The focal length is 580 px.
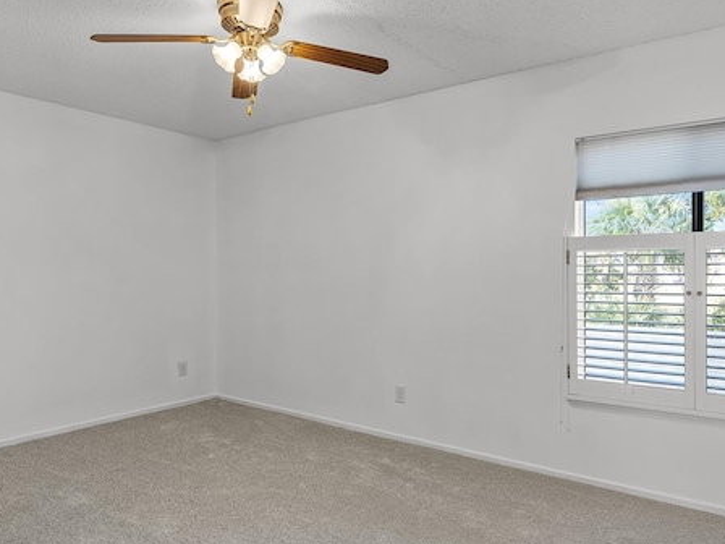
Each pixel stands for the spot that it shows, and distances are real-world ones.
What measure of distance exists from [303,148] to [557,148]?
7.02ft

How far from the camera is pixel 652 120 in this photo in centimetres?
310

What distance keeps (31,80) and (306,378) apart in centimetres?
283

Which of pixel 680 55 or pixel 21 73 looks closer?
pixel 680 55

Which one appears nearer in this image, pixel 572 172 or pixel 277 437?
pixel 572 172

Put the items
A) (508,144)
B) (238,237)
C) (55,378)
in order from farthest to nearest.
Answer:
(238,237) > (55,378) > (508,144)

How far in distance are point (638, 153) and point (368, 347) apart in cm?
225

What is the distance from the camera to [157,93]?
159 inches

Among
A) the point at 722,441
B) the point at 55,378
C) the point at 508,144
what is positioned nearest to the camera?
the point at 722,441

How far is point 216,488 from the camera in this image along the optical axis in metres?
3.24

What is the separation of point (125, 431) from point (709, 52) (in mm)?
4436

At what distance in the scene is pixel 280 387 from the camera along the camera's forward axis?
194 inches

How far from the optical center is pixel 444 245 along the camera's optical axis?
12.9 ft

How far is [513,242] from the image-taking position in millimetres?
3611

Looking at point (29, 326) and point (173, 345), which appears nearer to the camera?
point (29, 326)

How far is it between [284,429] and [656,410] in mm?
2553

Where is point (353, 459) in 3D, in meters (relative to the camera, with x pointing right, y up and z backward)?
(-0.05, -1.19, -3.71)

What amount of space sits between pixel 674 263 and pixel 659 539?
1372 millimetres

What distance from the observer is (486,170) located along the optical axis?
3735 mm

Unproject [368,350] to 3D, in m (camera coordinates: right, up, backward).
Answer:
(0.04, -0.59, -4.35)

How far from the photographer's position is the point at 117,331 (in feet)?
15.6

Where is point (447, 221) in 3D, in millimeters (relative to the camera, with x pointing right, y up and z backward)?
(576, 344, -3929)

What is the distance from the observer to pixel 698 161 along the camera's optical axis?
3.01 meters
